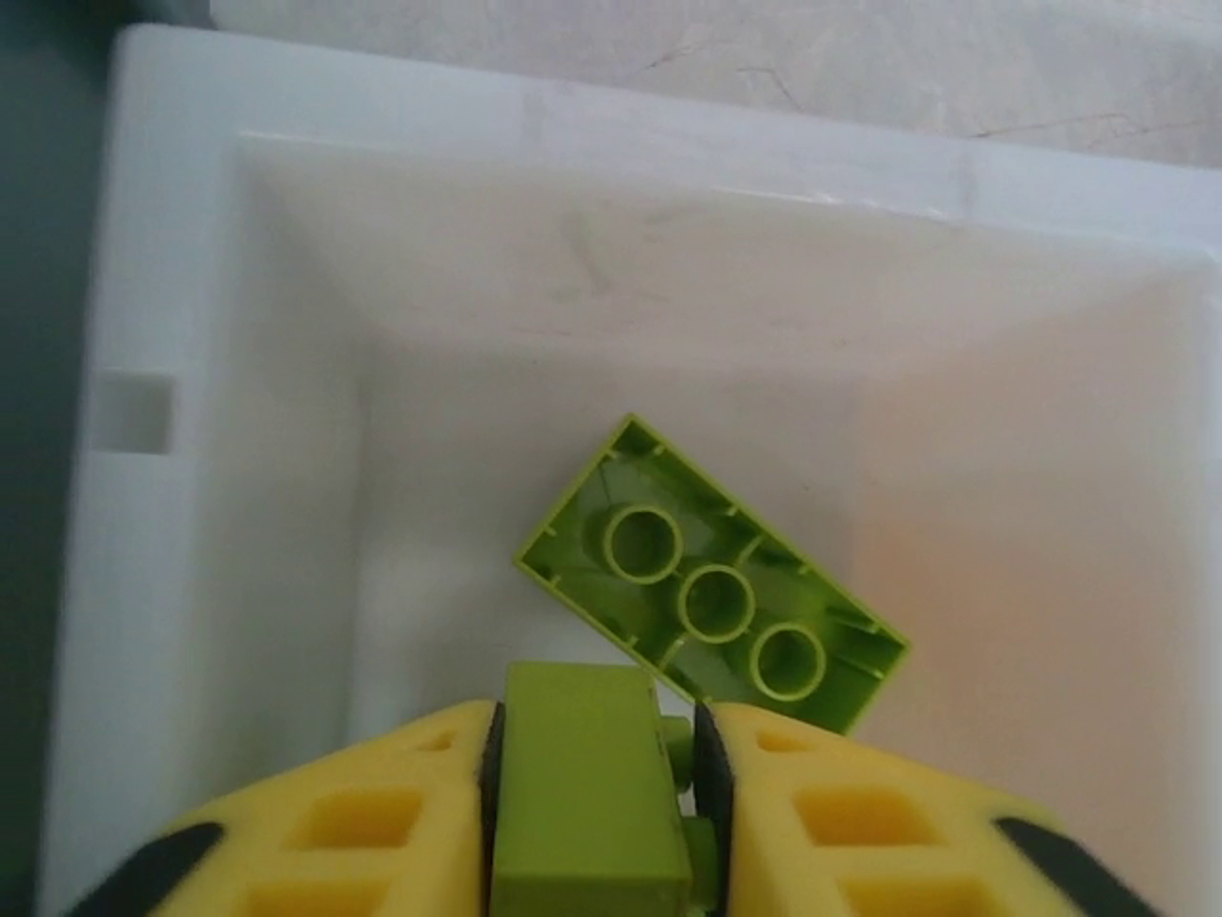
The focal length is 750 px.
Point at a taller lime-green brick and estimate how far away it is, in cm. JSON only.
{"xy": [592, 845], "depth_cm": 7.1}
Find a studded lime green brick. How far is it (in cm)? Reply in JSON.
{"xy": [646, 549], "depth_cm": 12.7}
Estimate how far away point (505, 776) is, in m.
0.077
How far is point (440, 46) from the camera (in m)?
0.147
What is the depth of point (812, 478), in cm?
15.0
